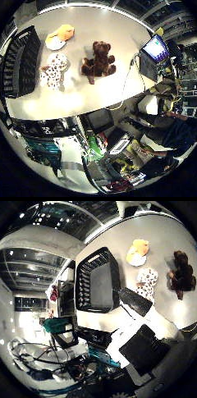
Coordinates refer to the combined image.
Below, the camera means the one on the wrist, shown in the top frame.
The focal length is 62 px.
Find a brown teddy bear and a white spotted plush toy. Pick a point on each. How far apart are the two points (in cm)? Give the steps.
Brown teddy bear: at (98, 60), depth ≈ 27.1 cm
White spotted plush toy: at (53, 71), depth ≈ 20.7 cm
Difference across the image ≈ 19.0 cm
Depth difference = 27.1 - 20.7 = 6.4 cm
Distance = √(difference across the image² + depth difference²) = √(19.0² + 6.4²) = 20.0 cm
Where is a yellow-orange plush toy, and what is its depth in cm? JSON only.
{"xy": [60, 36], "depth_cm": 22.6}
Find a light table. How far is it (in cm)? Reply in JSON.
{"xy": [119, 33], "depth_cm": 44.4}
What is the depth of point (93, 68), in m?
0.284
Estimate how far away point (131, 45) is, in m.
0.481
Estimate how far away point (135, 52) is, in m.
0.491
